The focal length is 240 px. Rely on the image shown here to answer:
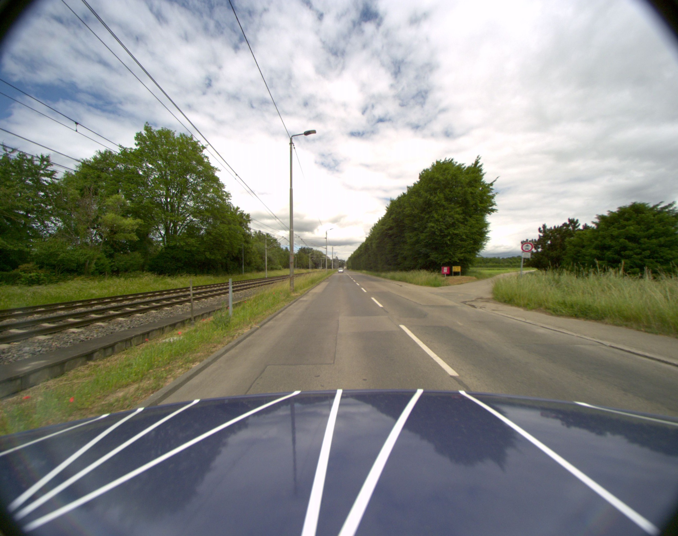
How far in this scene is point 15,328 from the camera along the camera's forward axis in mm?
6853

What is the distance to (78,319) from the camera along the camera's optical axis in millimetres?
7813

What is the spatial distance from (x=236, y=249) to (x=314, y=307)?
114 feet

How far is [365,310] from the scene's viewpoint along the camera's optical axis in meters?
9.07

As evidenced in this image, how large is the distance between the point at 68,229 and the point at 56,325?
2265 centimetres

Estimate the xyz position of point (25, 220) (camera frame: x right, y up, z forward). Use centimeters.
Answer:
(-2252, 359, 1705)

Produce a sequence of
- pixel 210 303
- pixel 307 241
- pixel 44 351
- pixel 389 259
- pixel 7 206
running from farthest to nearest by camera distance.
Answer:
pixel 307 241, pixel 389 259, pixel 7 206, pixel 210 303, pixel 44 351

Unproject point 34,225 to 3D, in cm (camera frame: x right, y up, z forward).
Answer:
(-2327, 340, 1813)

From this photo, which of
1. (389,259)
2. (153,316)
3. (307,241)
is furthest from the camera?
(307,241)

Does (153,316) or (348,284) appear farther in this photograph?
(348,284)

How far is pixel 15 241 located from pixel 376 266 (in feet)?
182

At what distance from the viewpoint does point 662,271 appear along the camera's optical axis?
11267 mm

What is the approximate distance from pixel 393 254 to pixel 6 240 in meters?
38.9

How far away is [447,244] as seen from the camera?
24993mm

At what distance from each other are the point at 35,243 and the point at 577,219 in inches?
1747

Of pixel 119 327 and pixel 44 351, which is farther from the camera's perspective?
pixel 119 327

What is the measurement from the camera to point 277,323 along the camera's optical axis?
7.42 meters

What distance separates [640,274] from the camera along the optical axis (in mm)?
11850

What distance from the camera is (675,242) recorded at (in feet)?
36.5

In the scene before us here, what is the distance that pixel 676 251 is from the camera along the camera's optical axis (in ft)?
37.4

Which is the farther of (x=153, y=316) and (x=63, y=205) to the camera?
(x=63, y=205)

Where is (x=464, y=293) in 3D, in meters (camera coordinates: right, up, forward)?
(7.90, -1.43, 15.13)

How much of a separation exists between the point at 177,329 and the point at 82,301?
10927 mm
